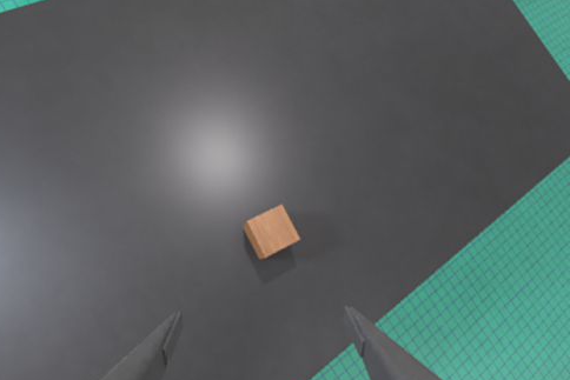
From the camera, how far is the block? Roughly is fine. approximately 0.32 meters
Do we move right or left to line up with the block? right
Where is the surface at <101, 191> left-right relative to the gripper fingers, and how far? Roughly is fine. 0.20 meters left
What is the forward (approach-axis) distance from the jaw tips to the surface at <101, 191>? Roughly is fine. approximately 0.24 meters
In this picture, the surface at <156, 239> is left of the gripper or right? left
